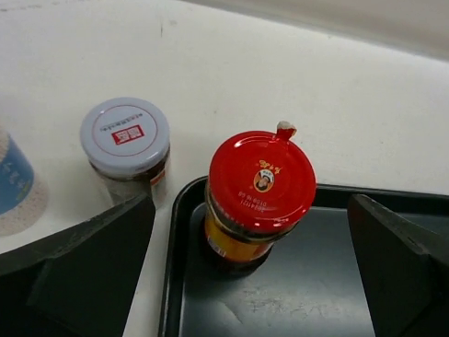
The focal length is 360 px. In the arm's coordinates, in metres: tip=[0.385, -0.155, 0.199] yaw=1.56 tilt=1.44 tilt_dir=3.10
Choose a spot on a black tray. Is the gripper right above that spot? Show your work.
Black tray: at (293, 319)
Where the gripper would land: (203, 296)
Gap right in the picture ≈ 0.078 m
Gap up in the picture ≈ -0.016 m
Picture right, in the arm's axes = (cos(yaw), sin(yaw)) = (cos(1.56), sin(1.56)) = (0.011, 1.000)
Picture up, in the arm's axes = (-sin(yaw), cos(yaw)) = (-1.000, 0.011)
Move = gap right × picture right + gap up × picture up = 0.078 × (0.011, 1.000) + (-0.016) × (-1.000, 0.011) = (0.017, 0.078) m
New position = tip + move = (0.385, -0.155) + (0.017, 0.078) = (0.402, -0.077) m
Length of the move = √(0.017² + 0.078²) = 0.080 m
Lined up (within 0.02 m)? 0.080 ≥ 0.02, so no
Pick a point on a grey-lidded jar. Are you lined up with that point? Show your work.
Grey-lidded jar: at (125, 131)
Where the gripper would land: (203, 296)
Gap right in the picture ≈ -0.073 m
Gap up in the picture ≈ 0.090 m
Picture right, in the arm's axes = (cos(yaw), sin(yaw)) = (cos(1.56), sin(1.56)) = (0.011, 1.000)
Picture up, in the arm's axes = (-sin(yaw), cos(yaw)) = (-1.000, 0.011)
Move = gap right × picture right + gap up × picture up = -0.073 × (0.011, 1.000) + 0.090 × (-1.000, 0.011) = (-0.091, -0.072) m
New position = tip + move = (0.385, -0.155) + (-0.091, -0.072) = (0.294, -0.227) m
Length of the move = √((-0.091)² + (-0.072)²) = 0.116 m
Lined up (within 0.02 m)? 0.116 ≥ 0.02, so no
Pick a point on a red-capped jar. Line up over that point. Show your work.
Red-capped jar: at (262, 183)
Where the gripper would land: (203, 296)
Gap right in the picture ≈ 0.019 m
Gap up in the picture ≈ 0.037 m
Picture right, in the arm's axes = (cos(yaw), sin(yaw)) = (cos(1.56), sin(1.56)) = (0.011, 1.000)
Picture up, in the arm's axes = (-sin(yaw), cos(yaw)) = (-1.000, 0.011)
Move = gap right × picture right + gap up × picture up = 0.019 × (0.011, 1.000) + 0.037 × (-1.000, 0.011) = (-0.037, 0.019) m
New position = tip + move = (0.385, -0.155) + (-0.037, 0.019) = (0.348, -0.136) m
Length of the move = √((-0.037)² + 0.019²) = 0.042 m
Lined up before moving (within 0.02 m)? 0.042 ≥ 0.02, so no
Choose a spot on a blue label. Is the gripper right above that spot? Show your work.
Blue label: at (3, 190)
Where the gripper would land: (203, 296)
Gap right in the picture ≈ -0.149 m
Gap up in the picture ≈ 0.049 m
Picture right, in the arm's axes = (cos(yaw), sin(yaw)) = (cos(1.56), sin(1.56)) = (0.011, 1.000)
Picture up, in the arm's axes = (-sin(yaw), cos(yaw)) = (-1.000, 0.011)
Move = gap right × picture right + gap up × picture up = -0.149 × (0.011, 1.000) + 0.049 × (-1.000, 0.011) = (-0.051, -0.148) m
New position = tip + move = (0.385, -0.155) + (-0.051, -0.148) = (0.334, -0.303) m
Length of the move = √((-0.051)² + (-0.148)²) = 0.157 m
Lined up (within 0.02 m)? 0.157 ≥ 0.02, so no
